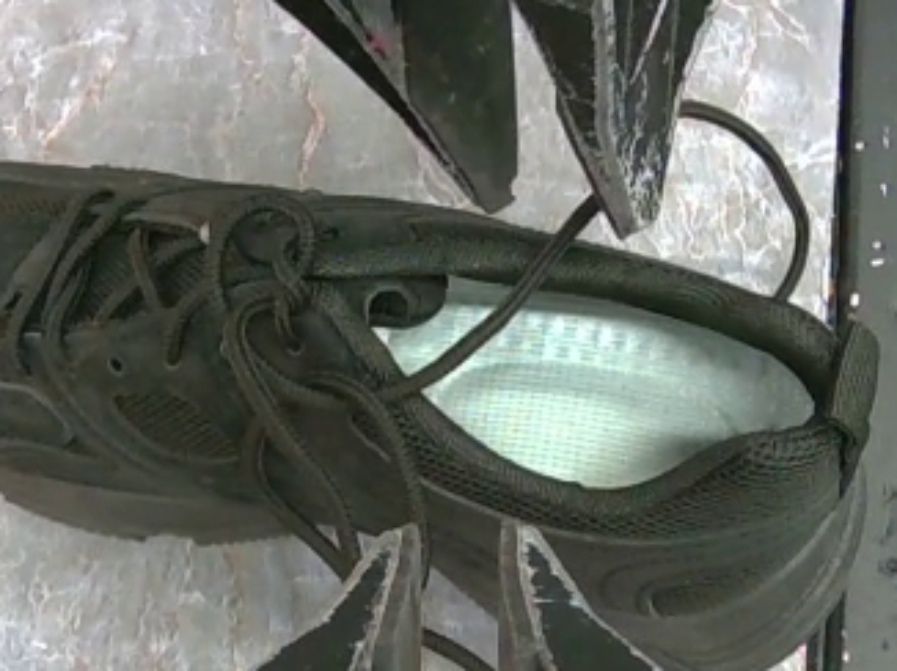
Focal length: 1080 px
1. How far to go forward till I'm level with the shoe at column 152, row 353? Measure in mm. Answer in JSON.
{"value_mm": 73}
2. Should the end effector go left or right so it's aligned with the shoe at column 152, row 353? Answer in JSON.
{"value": "left"}
